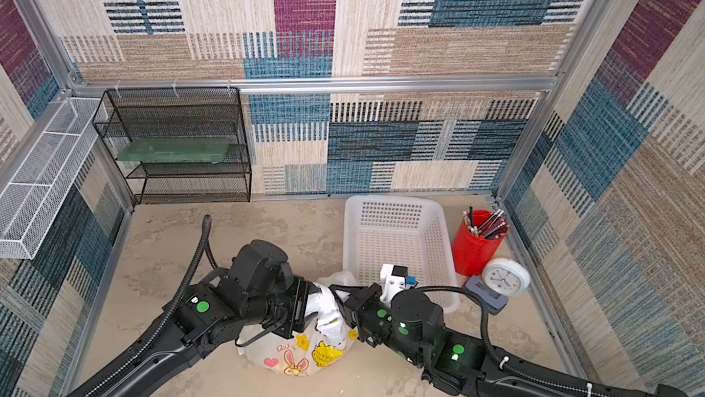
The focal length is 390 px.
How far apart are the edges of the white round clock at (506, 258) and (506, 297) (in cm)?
10.6
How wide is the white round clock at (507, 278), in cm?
10.7
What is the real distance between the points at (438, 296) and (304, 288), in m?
0.466
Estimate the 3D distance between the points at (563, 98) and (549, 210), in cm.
28.5
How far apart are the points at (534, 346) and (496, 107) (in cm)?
61.9
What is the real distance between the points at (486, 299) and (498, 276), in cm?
7.1
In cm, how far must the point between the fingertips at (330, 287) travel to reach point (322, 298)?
5.5
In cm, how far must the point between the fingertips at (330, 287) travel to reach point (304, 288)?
11.7
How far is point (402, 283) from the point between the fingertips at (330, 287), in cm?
13.2
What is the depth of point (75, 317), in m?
0.972
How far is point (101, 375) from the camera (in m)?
0.437
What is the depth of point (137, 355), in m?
0.439
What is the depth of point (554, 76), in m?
0.956
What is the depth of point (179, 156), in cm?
95.4
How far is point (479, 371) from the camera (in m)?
0.531
